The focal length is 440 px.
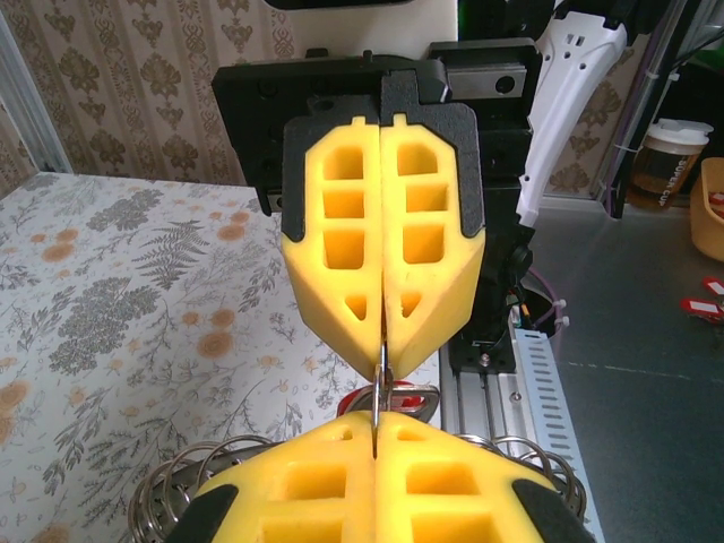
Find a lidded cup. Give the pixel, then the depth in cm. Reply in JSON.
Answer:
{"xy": [662, 170], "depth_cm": 69.2}

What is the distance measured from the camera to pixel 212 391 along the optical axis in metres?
0.456

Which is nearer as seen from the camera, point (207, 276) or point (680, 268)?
point (207, 276)

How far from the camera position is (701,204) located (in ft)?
2.160

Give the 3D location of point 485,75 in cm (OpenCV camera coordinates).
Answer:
(3.8, -6.2, 13.8)

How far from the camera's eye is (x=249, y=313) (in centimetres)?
54.1

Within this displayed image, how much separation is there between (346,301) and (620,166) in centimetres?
75.1

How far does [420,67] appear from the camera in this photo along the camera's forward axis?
12.8cm

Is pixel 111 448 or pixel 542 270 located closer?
pixel 111 448

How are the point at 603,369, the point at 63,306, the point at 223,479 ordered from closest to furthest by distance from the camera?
1. the point at 223,479
2. the point at 603,369
3. the point at 63,306

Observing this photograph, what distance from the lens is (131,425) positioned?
0.424 metres

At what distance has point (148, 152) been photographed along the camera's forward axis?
818 millimetres

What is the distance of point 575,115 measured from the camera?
41.7 cm

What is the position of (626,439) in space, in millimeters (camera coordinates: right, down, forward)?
(257, 165, 431)

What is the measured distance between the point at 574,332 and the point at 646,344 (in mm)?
84

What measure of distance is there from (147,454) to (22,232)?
45.7 centimetres

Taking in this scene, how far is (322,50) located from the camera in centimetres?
14.2

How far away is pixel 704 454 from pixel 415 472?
49.6cm
